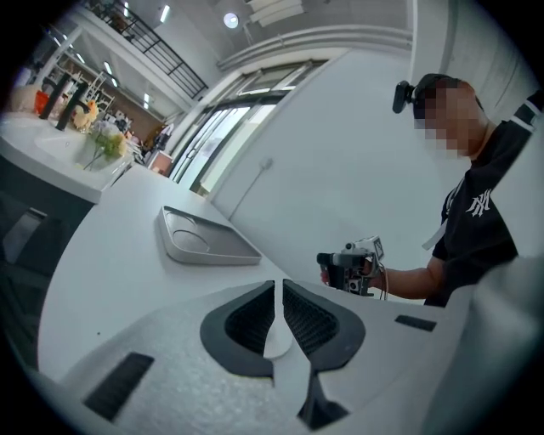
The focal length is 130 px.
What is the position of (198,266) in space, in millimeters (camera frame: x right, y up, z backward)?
(-164, -107, -243)

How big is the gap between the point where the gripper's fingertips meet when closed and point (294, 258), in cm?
59.7

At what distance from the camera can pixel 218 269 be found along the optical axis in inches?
10.96

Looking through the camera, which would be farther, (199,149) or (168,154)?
(168,154)

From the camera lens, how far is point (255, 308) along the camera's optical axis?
72 millimetres

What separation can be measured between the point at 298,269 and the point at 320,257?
1.334ft

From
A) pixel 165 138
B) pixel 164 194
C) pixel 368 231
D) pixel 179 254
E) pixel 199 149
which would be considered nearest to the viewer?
pixel 179 254

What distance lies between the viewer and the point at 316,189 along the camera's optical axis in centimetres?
73.3

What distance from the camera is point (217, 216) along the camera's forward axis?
2.393 feet

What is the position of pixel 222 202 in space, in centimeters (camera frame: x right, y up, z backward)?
(-42.9, 11.5, -100.7)

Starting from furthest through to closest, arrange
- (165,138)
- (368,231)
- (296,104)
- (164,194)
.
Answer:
(165,138)
(296,104)
(368,231)
(164,194)

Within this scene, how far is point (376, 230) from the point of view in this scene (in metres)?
0.545

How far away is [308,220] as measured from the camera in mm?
702

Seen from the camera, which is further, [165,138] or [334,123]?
[165,138]

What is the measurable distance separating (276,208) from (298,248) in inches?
11.07

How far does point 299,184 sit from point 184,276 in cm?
74.2

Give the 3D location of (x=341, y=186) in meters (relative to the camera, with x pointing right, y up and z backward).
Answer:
(0.380, 0.173, -0.679)

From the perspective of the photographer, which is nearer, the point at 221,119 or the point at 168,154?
the point at 221,119

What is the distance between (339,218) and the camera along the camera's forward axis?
0.638m

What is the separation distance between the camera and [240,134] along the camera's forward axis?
1747 millimetres

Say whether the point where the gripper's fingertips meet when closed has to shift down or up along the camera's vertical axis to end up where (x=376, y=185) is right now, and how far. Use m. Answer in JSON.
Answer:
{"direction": "up", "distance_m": 0.226}

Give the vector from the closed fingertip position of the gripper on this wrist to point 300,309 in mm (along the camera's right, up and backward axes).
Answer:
(10, -11, 33)

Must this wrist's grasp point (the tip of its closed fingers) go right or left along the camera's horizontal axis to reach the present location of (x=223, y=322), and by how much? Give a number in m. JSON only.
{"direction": "left", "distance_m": 0.032}

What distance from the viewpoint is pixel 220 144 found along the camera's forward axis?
182.0 cm

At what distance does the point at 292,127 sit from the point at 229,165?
642mm

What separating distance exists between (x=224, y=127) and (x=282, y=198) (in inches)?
88.06

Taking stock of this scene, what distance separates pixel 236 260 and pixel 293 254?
40.8cm
